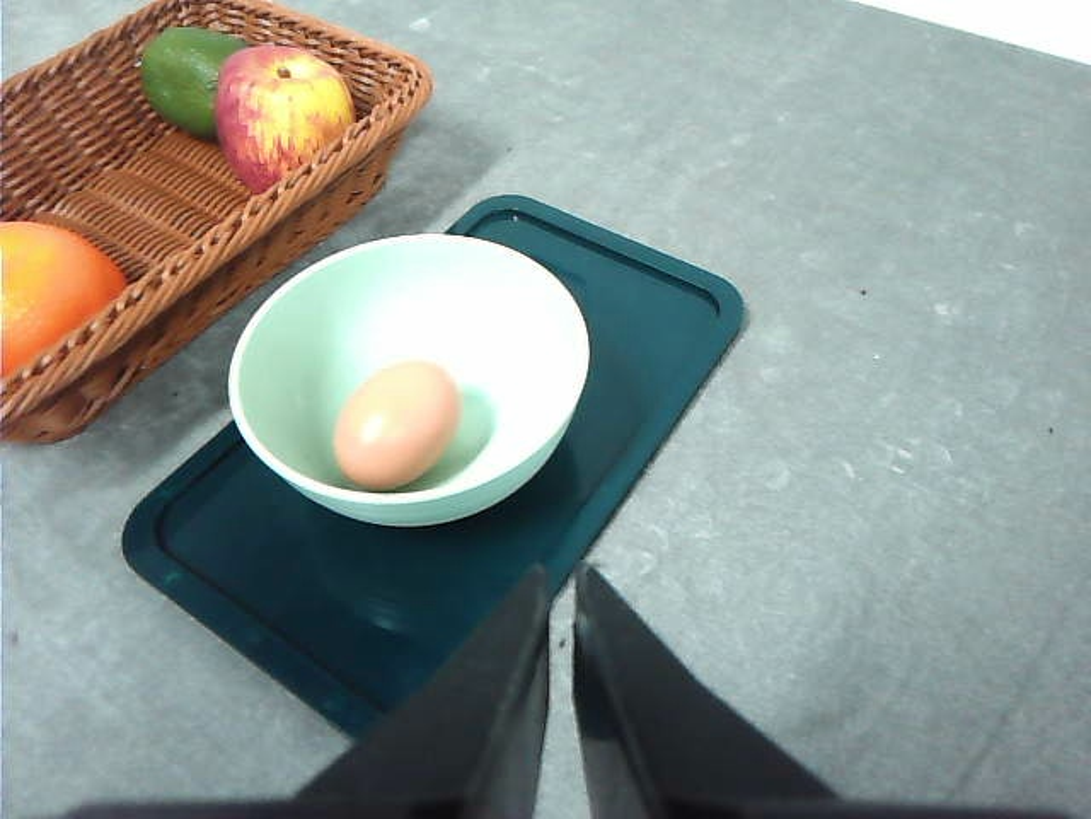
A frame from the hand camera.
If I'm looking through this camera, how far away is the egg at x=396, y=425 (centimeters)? It's about 29.8 cm away.
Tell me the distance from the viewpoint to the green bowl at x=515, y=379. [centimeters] 33.3 cm.
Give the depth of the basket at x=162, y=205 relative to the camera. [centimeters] It's roughly 42.8 cm from the lens.
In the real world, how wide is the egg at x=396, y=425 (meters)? Roughly 0.058 m.
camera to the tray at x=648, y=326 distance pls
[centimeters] I'd estimate 38.0 cm.
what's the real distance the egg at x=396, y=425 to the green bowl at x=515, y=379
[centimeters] About 5.9 cm apart.
